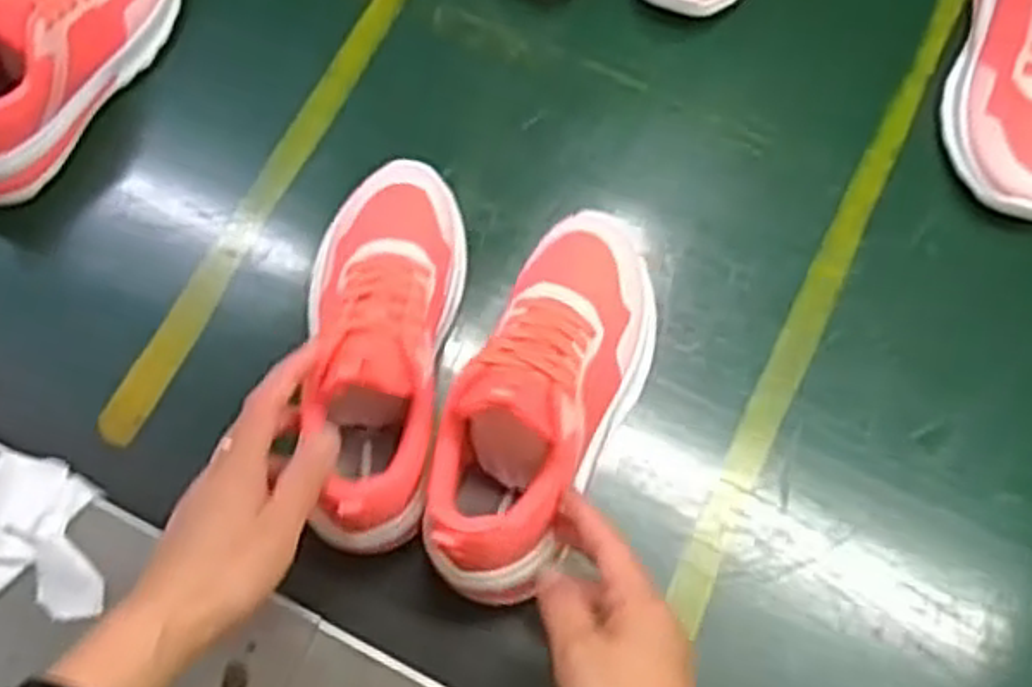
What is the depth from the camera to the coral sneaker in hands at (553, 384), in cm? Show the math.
Edges: (632, 230), (446, 585)
Real size parallel to the image plane ~ 22.3 cm
Size in pixels = sqrt((632 - 446)**2 + (585 - 230)**2) = 401 px
Focal length ~ 1060 px
Distance from the camera = focal length * real size / size in pixels = 1060 * 22.3 / 401 = 58.9 cm
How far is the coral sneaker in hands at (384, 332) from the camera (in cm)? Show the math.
Edges: (412, 159), (337, 549)
Real size parallel to the image plane ~ 22.4 cm
Size in pixels = sqrt((412 - 337)**2 + (549 - 159)**2) = 397 px
Distance from the camera = focal length * real size / size in pixels = 1060 * 22.4 / 397 = 59.8 cm
